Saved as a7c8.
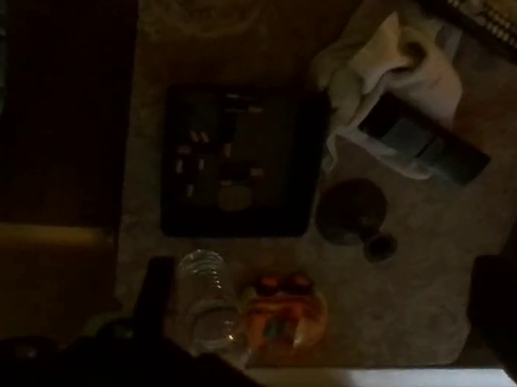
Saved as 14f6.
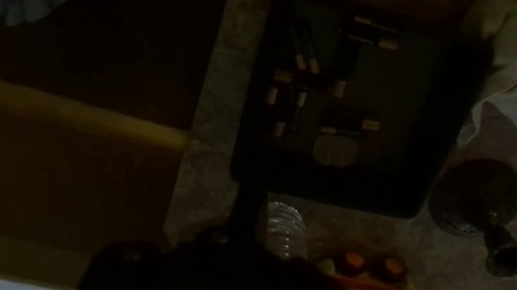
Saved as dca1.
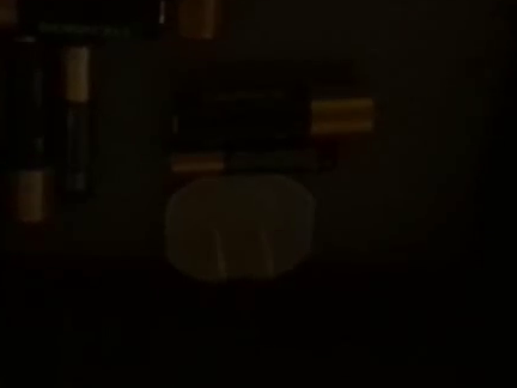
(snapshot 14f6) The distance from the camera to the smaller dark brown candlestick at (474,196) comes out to 46.3 cm.
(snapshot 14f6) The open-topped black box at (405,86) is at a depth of 42.0 cm.
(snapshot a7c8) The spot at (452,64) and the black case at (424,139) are 9.6 cm apart.
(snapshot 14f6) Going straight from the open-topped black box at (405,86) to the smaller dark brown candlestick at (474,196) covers 13.7 cm.
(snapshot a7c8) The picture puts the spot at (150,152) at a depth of 61.2 cm.
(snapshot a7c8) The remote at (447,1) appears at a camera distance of 56.6 cm.
